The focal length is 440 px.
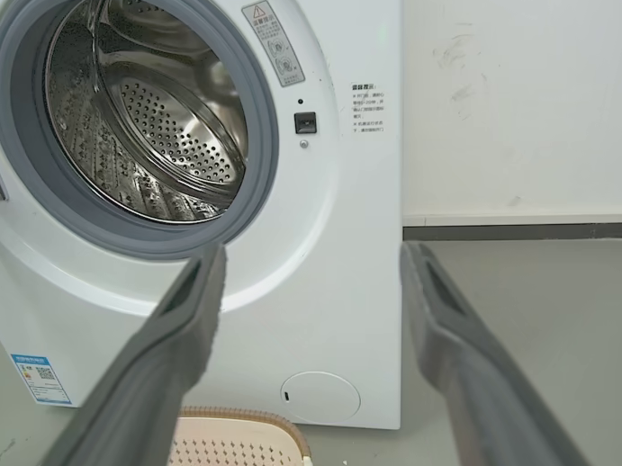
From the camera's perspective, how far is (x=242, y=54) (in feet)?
1.448

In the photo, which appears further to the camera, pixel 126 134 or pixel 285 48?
pixel 126 134

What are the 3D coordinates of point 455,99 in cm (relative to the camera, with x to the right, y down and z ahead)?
(32.1, -30.0, 99.0)

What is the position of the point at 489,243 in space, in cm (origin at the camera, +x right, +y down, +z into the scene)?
(44.8, 2.5, 112.1)

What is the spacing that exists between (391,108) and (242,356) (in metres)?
0.393

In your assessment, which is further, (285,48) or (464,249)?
(464,249)

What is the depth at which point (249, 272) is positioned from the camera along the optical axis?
0.569m

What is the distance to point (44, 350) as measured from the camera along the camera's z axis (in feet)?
2.220

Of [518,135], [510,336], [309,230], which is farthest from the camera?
[518,135]

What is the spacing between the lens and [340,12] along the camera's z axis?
39.5cm

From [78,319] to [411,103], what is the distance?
79.5cm

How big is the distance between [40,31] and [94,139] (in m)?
0.361

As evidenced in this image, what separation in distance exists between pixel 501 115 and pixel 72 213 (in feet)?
2.884

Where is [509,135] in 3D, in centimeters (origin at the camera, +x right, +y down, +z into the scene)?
(44.8, -22.2, 100.5)

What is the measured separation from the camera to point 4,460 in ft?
2.291

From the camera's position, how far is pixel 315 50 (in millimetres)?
426

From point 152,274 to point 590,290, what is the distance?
876 mm

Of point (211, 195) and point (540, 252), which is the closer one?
point (211, 195)

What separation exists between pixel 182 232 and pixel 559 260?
87.9 cm

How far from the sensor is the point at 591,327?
0.843 metres

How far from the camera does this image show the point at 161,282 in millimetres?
598

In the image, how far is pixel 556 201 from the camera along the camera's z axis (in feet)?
3.472

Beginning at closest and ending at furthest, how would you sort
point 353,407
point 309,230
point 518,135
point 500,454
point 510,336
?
point 500,454, point 309,230, point 353,407, point 510,336, point 518,135
